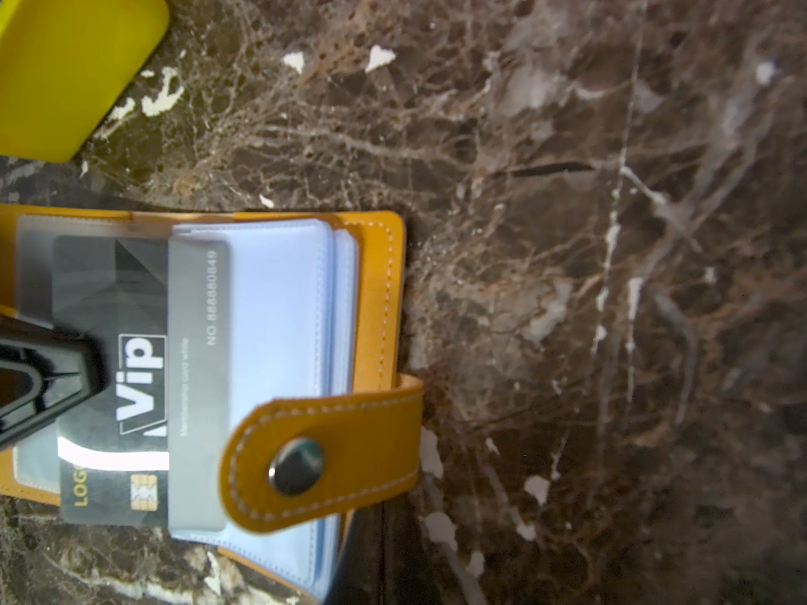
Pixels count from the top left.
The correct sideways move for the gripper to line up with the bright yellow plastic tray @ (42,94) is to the left.
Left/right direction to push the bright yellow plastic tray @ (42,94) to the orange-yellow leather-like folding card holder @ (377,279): right.
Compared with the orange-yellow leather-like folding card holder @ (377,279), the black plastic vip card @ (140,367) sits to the left in the photo.
